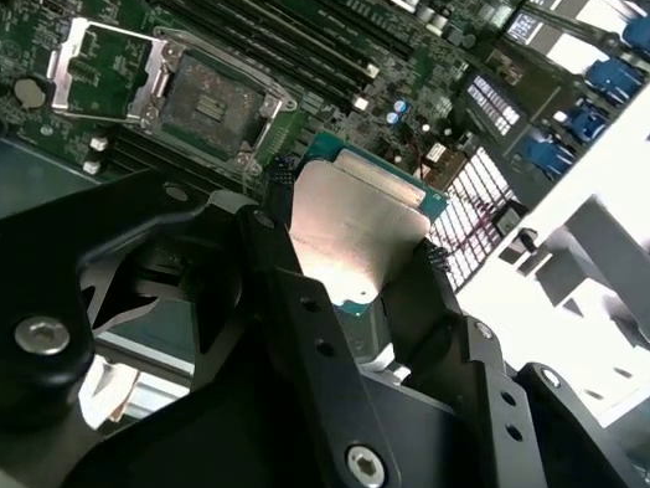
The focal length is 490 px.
The scene depth at the spot at (421, 214) is 15 centimetres.
The segment joining the spot at (244, 112) and the spot at (387, 175) has a length of 23 centimetres.
The depth of the spot at (387, 175) is 14 centimetres.
The camera is separated from the spot at (72, 354) by 6 centimetres.
From the lens, the spot at (584, 165) is about 20 centimetres away.
